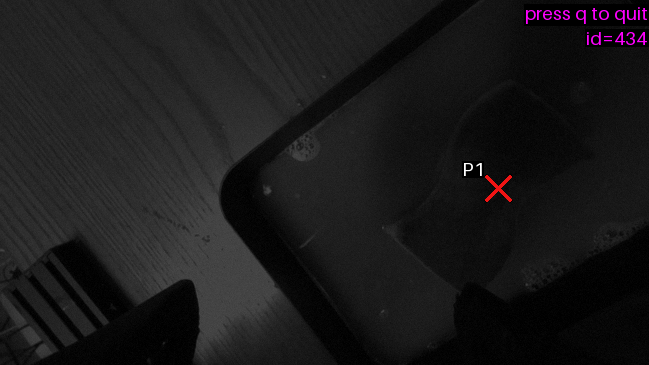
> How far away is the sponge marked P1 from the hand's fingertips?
It's 14.2 cm.
